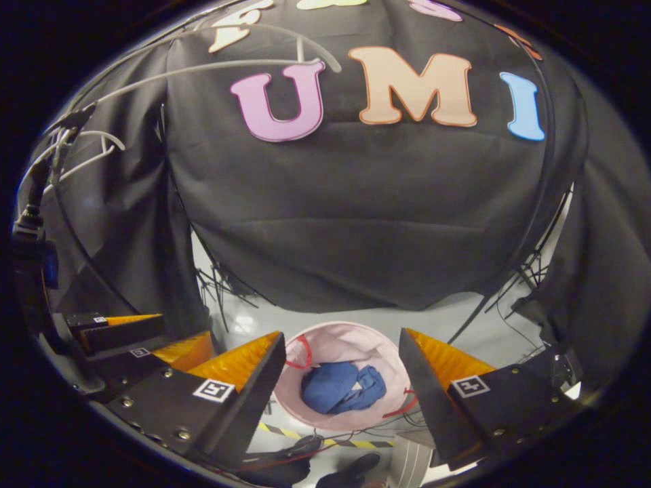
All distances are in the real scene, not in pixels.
How far apart, point to point, are the spot at pixel (449,350) and the spot at pixel (217,333)?
123 cm or so.

Roughly how far is the spot at pixel (470,385) from the spot at pixel (189,251) in the actual scene?
98 cm

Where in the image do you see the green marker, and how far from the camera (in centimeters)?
I can't answer that: there isn't a green marker in the photo.

What distance is the floor at (447,318) from the camera at?
98 cm.

